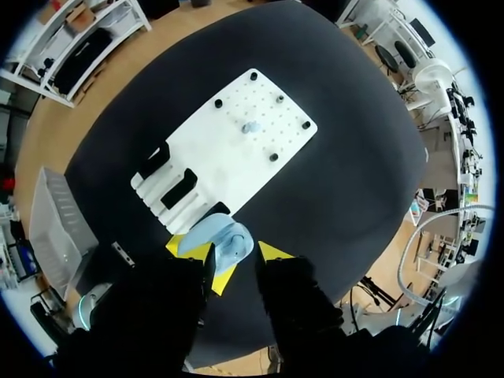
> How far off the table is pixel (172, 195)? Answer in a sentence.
It's 2.9 centimeters up.
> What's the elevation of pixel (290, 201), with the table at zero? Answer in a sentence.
Its height is 0.0 centimeters.
